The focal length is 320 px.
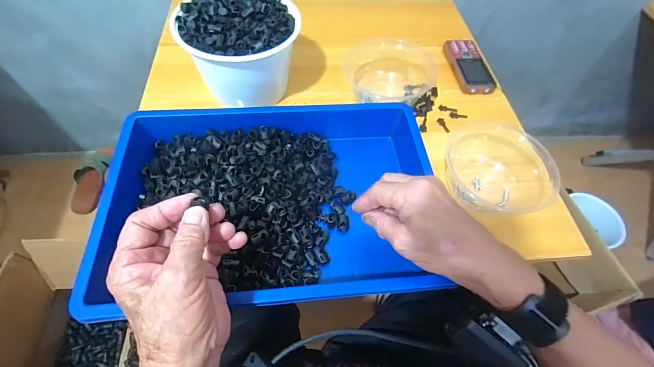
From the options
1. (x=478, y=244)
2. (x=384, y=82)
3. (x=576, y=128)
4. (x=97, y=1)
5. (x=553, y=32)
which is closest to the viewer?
(x=478, y=244)

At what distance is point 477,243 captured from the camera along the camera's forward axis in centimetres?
26.2

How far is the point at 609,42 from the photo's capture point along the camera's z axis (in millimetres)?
872

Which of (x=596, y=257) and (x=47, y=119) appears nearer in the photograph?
(x=596, y=257)

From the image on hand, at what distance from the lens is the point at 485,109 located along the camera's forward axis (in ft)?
1.714

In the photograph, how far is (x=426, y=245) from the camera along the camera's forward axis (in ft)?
0.871

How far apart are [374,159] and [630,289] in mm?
652

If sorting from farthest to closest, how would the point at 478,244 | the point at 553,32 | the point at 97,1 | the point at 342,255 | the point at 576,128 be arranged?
the point at 576,128, the point at 553,32, the point at 97,1, the point at 342,255, the point at 478,244

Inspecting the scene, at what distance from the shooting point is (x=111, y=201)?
1.107 feet

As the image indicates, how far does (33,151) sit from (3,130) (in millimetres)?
95

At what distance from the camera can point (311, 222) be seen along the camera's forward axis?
0.387 m

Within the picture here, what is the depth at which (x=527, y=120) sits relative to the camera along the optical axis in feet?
3.591

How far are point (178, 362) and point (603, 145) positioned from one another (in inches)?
58.86

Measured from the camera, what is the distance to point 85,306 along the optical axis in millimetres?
286

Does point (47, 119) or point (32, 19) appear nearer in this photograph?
point (32, 19)

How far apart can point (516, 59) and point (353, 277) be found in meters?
0.870

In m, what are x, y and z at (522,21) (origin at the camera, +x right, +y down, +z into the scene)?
(0.493, -0.409, 0.796)

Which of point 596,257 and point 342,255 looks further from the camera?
point 596,257

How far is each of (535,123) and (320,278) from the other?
1092 mm

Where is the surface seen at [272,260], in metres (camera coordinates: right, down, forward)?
(-0.059, 0.083, 0.342)

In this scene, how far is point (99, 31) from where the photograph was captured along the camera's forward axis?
2.315 feet

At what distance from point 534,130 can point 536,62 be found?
0.949 ft

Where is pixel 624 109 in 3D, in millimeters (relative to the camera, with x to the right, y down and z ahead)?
(1011, -252, 1073)
